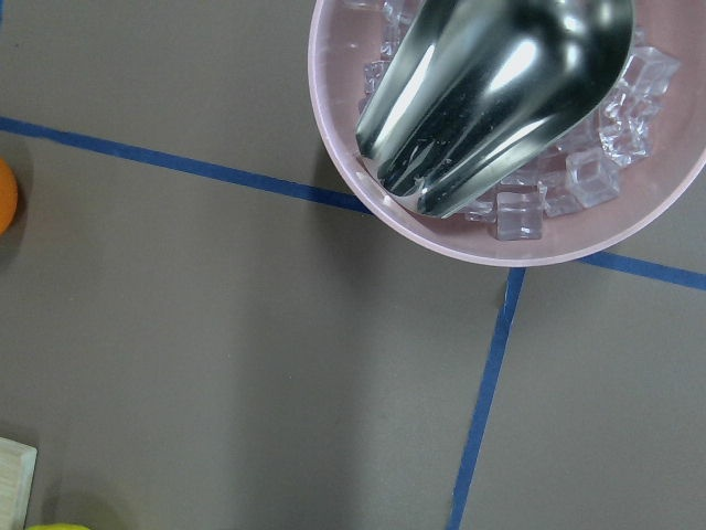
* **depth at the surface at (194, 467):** 14.6 inches.
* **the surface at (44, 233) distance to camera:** 14.7 inches.
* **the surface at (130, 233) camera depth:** 14.4 inches.
